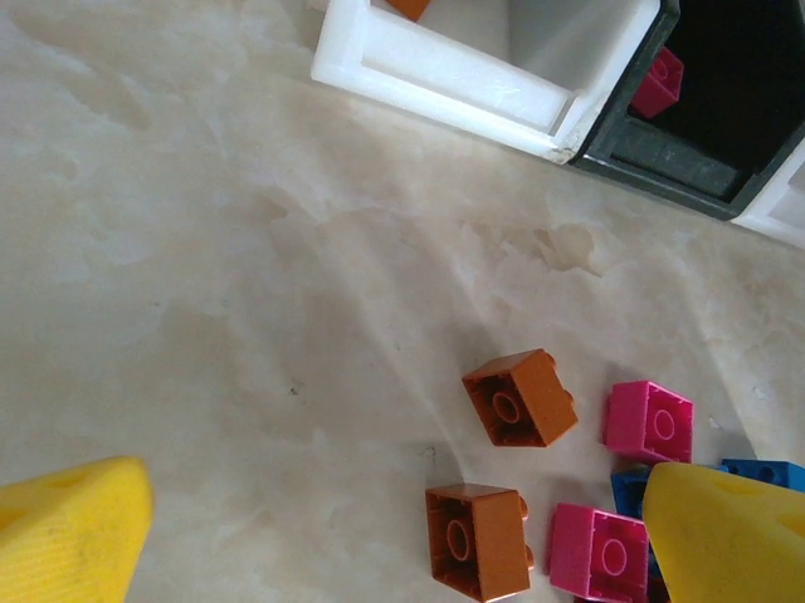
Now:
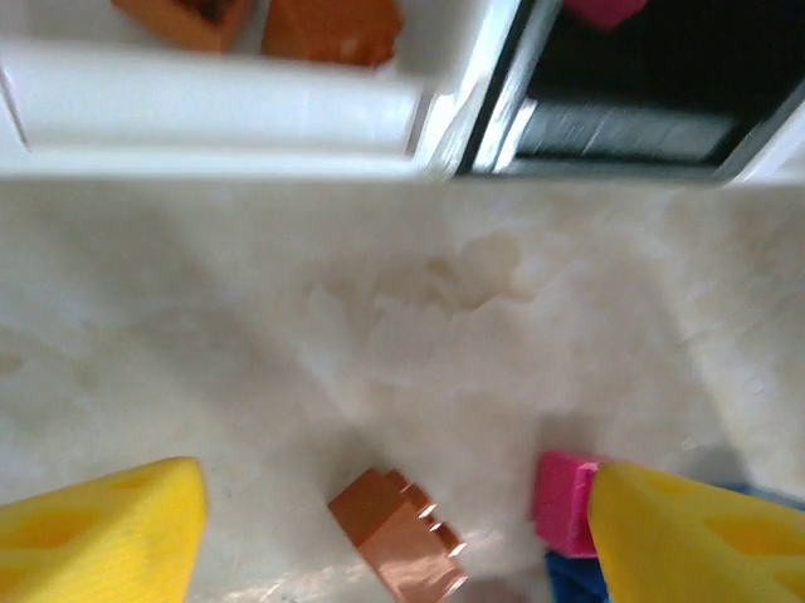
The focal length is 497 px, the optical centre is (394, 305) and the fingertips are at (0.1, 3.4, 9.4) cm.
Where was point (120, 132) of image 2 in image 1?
[407, 72]
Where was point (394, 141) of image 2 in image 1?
[545, 123]
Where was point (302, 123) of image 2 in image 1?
[498, 100]
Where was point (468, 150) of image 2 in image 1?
[585, 141]
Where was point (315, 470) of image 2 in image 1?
[456, 350]
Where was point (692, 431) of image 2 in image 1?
[714, 413]
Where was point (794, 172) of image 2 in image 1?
[777, 223]
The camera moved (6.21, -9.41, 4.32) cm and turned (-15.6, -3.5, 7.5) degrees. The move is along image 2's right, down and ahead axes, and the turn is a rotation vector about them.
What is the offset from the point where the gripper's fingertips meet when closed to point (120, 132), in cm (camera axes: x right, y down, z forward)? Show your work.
Same point in image 1: (407, 72)
Lens distortion: small
With the camera's turn undone = (407, 72) rotated by (15.6, 3.5, -7.5) degrees = (396, -125)
Parallax in x = 396 - 120 = 276 px
Pixels from centre = 396 - 394 = 2 px
Depth = (focal length * move right - pixels from centre * move ahead) / parallax = (497 * 6.21 - 2 * 4.32) / 276 = (3086.37 - 8.64) / 276 = 3077.73 / 276 = 11.2 cm
Right of the camera ~ -6.3 cm
Down from the camera ~ -4.0 cm
From the fingertips = (right, down, depth) - fingertips = (-6.3, -4.0, 11.2) - (0.1, 3.4, 9.4) = (-6.4, -7.4, 1.8) cm
Between the fingers? no
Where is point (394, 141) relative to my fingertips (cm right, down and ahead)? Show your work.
Same point in image 1: (545, 123)
Lens distortion: small
With the camera's turn undone = (545, 123) rotated by (15.6, 3.5, -7.5) degrees = (567, -84)
Parallax in y = -84 - 141 = -225 px
Pixels from centre = -84 - 305 = -389 px
Depth = (focal length * move down - pixels from centre * move ahead) / parallax = (497 * (-9.41) - (-389) * 4.32) / (-225) = (-4676.77 - (-1680.48)) / (-225) = -2996.29 / (-225) = 13.3 cm
Right of the camera = (x - centre x) * depth / focal length = (394 - 394) * 13.3 / 497 = 0.0 cm
Down from the camera = (y - centre y) * depth / focal length = (141 - 305) * 13.3 / 497 = -4.4 cm
From the fingertips = (right, down, depth) - fingertips = (0.0, -4.4, 13.3) - (0.1, 3.4, 9.4) = (-0.1, -7.8, 3.9) cm
Between the fingers? no
